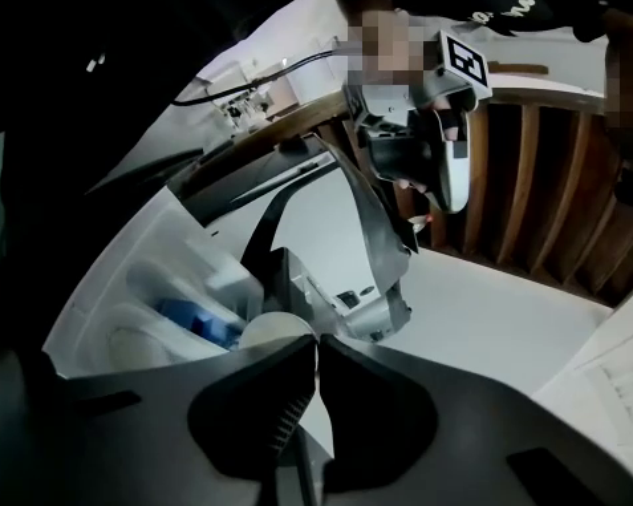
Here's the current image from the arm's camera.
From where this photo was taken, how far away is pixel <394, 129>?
around 0.183 metres
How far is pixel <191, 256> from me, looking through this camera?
around 0.184 metres
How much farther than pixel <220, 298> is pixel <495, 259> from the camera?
around 0.996 metres
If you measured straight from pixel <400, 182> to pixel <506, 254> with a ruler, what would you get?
around 1.603 metres
